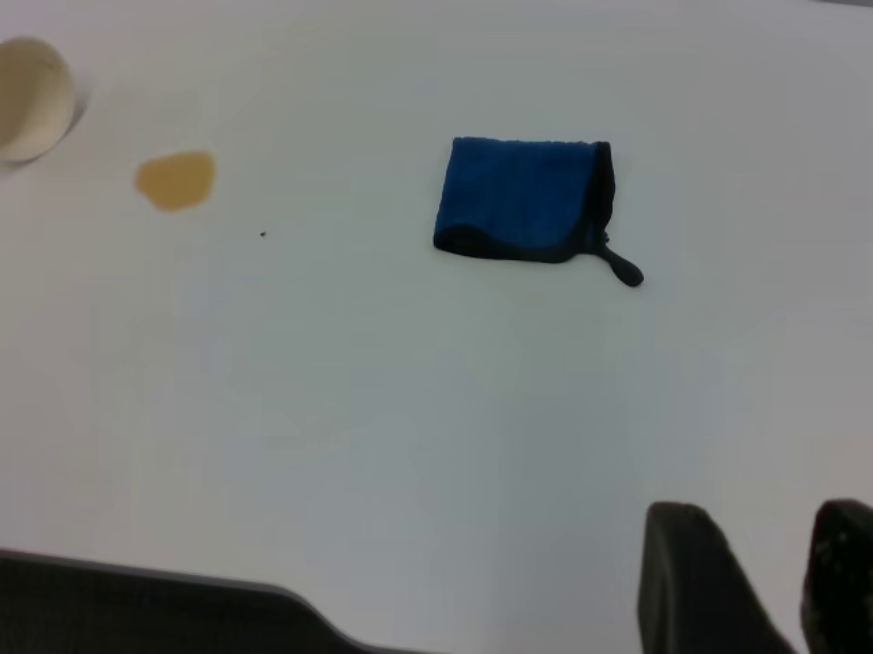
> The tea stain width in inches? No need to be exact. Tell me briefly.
2 inches or so.
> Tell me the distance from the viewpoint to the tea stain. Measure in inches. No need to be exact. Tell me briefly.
Somewhere near 25 inches.
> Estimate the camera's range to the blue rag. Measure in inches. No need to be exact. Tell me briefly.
24 inches or so.
